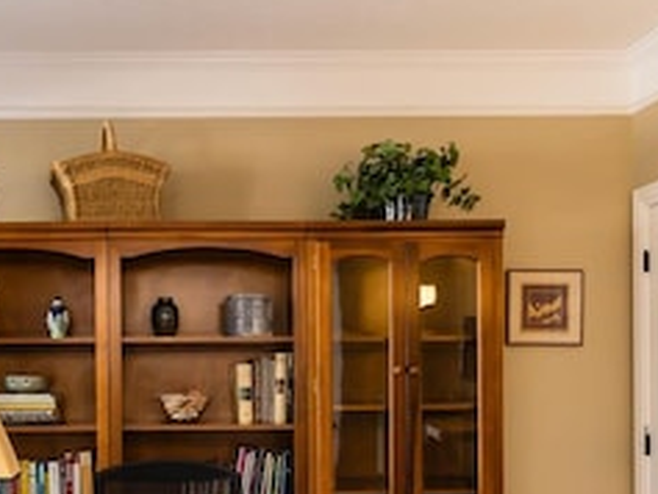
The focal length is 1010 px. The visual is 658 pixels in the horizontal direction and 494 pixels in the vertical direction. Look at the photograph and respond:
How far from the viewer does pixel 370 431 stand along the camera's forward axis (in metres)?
3.97

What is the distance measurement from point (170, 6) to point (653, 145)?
2.07 m

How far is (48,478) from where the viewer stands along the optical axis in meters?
3.75

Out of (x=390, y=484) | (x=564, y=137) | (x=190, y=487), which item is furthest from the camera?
(x=564, y=137)

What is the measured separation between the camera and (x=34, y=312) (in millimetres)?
4095

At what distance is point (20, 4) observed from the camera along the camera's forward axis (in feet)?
11.9

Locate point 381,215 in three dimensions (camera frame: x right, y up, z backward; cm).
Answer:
(19, 12, -418)

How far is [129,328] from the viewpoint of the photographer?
418 cm

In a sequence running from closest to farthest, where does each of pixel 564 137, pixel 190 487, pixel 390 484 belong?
pixel 190 487 < pixel 390 484 < pixel 564 137

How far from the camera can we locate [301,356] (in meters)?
3.94

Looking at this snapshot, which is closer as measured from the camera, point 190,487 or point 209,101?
point 190,487

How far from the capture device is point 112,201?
3.94 meters

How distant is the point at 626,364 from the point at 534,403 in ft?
1.38

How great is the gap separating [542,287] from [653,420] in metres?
0.70

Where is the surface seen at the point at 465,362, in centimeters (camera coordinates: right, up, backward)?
(52, -46, -410)

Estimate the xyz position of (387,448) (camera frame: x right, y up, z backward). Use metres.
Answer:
(0.22, -0.79, -3.96)

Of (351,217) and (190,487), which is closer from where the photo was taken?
(190,487)

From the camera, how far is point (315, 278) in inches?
155

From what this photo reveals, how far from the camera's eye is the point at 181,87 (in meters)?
4.34

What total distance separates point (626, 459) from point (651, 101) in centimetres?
149

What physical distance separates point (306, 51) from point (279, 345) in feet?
4.00

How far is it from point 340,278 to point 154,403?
3.07 feet
